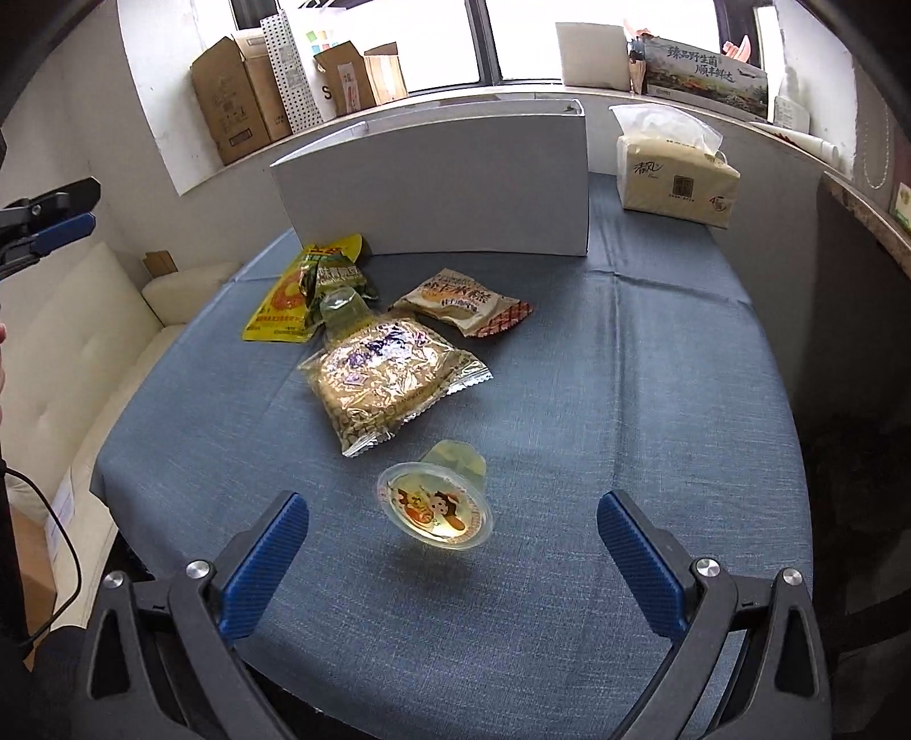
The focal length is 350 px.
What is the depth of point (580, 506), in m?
0.141
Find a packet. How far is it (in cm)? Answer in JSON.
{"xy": [450, 296], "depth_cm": 21.6}
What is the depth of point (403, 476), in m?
0.126
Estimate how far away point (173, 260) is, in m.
0.853
